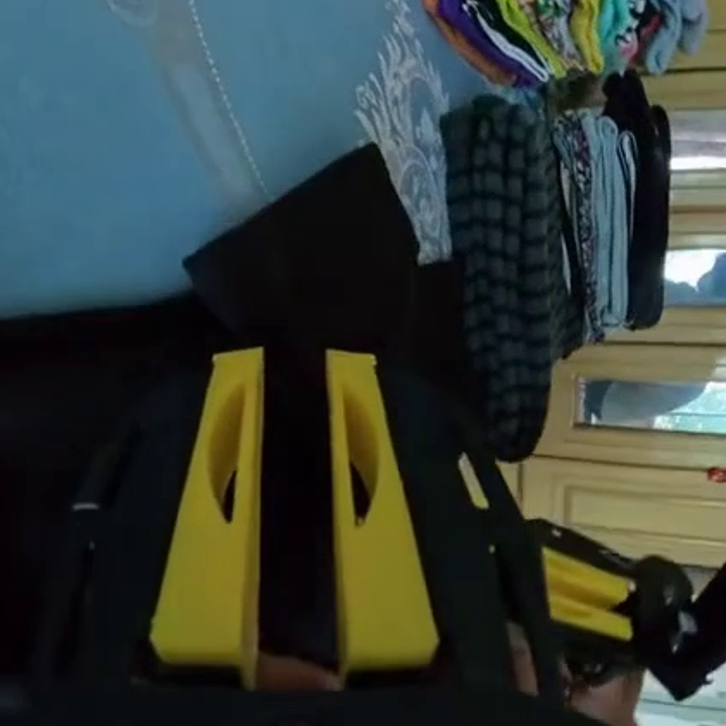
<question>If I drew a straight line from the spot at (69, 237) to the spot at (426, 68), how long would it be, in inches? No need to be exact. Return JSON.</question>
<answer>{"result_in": 20}</answer>
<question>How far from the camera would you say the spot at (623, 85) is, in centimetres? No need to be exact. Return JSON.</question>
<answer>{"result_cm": 86}</answer>
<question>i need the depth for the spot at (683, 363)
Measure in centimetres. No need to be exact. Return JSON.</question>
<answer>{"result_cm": 147}</answer>
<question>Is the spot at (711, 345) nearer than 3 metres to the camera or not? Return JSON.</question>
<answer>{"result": true}</answer>
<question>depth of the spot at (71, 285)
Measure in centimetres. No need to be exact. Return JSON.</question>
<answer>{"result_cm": 19}</answer>
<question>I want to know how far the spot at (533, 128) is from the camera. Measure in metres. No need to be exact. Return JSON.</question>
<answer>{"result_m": 0.49}</answer>
